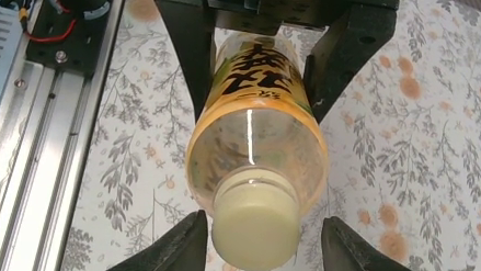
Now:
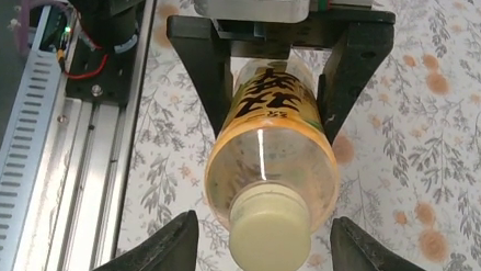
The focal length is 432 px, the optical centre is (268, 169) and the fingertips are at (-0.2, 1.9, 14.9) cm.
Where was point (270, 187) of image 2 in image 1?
[260, 173]
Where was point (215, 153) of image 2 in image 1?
[200, 130]
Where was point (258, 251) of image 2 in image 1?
[243, 242]
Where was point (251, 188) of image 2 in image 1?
[239, 172]
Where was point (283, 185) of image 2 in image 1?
[274, 173]
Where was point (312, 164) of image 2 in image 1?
[303, 151]
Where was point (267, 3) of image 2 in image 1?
out of view
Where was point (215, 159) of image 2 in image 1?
[199, 137]
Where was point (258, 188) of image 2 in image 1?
[246, 173]
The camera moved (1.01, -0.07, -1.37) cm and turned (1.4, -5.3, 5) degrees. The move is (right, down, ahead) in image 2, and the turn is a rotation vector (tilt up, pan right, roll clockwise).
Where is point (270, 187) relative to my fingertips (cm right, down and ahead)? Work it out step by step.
In image 1: (260, 173)
Lens distortion: small
Corrected for the turn = (260, 173) rotated by (-1.4, 5.3, -5) degrees = (301, 183)
Disparity in x = 301 − 270 = 31 px
Pixels from centre = 301 − 268 = 33 px
Depth = (focal length × move right − pixels from centre × move ahead) ÷ disparity = (432 × 1.01 − 33 × (-1.37)) ÷ 31 = (436.32 − (-45.21)) ÷ 31 = 481.53 ÷ 31 = 15.5 cm
Right of the camera = (x − centre x) × depth ÷ focal length = (270 − 268) × 15.5 ÷ 432 = 0.1 cm
Down from the camera = (y − centre y) × depth ÷ focal length = (187 − 169) × 15.5 ÷ 432 = 0.6 cm
Offset = (right, down, depth) − fingertips = (0.1, 0.6, 15.5) − (-0.2, 1.9, 14.9) = (0.3, -1.3, 0.6) cm
If I closed now, would that point be between the fingertips? maybe
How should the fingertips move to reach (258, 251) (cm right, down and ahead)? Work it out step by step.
In image 1: (243, 242)
Lens distortion: small
Corrected for the turn = (243, 242) rotated by (-1.4, 5.3, -5) degrees = (290, 253)
Disparity in x = 290 − 258 = 32 px
Pixels from centre = 290 − 268 = 22 px
Depth = (focal length × move right − pixels from centre × move ahead) ÷ disparity = (432 × 1.01 − 22 × (-1.37)) ÷ 32 = (436.32 − (-30.14)) ÷ 32 = 466.46 ÷ 32 = 14.6 cm
Right of the camera = (x − centre x) × depth ÷ focal length = (258 − 268) × 14.6 ÷ 432 = -0.3 cm
Down from the camera = (y − centre y) × depth ÷ focal length = (251 − 169) × 14.6 ÷ 432 = 2.8 cm
Offset = (right, down, depth) − fingertips = (-0.3, 2.8, 14.6) − (-0.2, 1.9, 14.9) = (-0.1, 0.9, -0.3) cm
If I closed now, would that point be between the fingertips? yes
